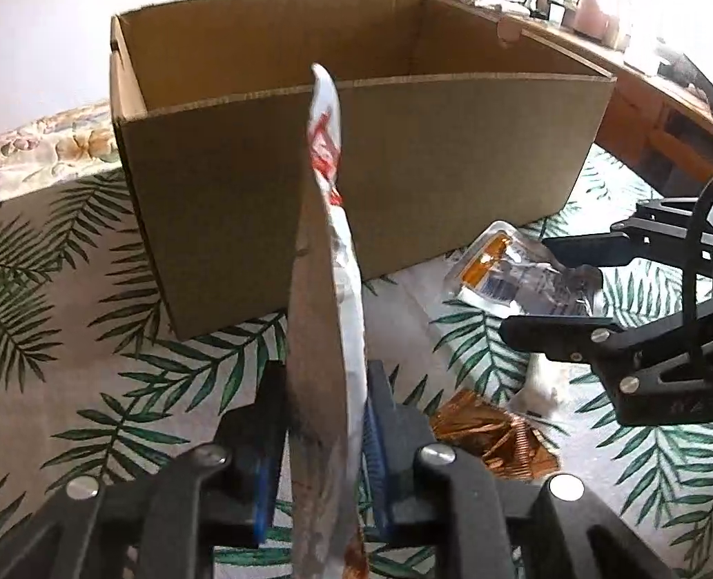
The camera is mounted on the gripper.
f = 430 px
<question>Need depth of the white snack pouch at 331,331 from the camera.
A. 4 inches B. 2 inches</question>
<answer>A</answer>
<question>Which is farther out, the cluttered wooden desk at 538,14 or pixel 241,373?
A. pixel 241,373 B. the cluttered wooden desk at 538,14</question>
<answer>B</answer>
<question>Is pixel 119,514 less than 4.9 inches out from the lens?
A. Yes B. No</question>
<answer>A</answer>
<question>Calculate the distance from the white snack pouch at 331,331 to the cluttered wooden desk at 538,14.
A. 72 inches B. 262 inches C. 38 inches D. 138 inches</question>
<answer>A</answer>
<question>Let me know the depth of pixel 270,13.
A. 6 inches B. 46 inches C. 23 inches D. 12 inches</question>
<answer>D</answer>
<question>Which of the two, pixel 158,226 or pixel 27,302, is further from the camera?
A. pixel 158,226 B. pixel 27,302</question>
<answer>B</answer>
